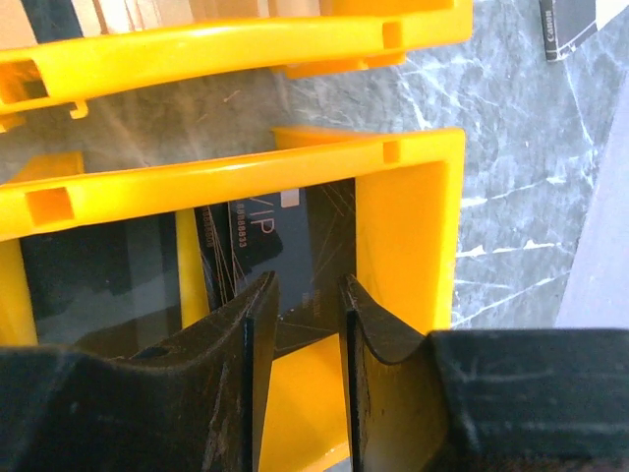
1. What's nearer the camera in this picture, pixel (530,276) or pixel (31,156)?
Pixel (31,156).
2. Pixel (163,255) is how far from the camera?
165 millimeters.
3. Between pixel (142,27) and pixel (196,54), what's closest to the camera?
Pixel (196,54).
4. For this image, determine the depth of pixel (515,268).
330 millimeters.
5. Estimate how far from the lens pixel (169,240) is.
164 millimeters.
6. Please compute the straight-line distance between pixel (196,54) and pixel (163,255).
103 millimeters.
